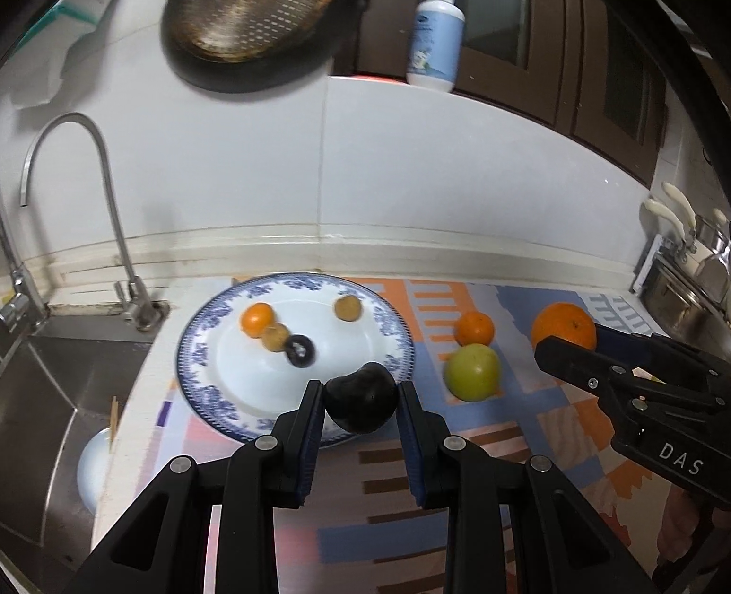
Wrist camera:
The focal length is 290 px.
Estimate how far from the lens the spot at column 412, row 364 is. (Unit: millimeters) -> Approximately 241 mm.
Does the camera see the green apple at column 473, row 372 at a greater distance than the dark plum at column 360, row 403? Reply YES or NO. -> YES.
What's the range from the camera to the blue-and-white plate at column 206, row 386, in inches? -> Approximately 7.9 in.
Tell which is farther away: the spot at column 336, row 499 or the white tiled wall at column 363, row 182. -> The white tiled wall at column 363, row 182.
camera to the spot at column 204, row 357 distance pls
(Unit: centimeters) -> Approximately 22.5 cm.
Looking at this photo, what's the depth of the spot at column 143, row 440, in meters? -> Approximately 0.157 m.
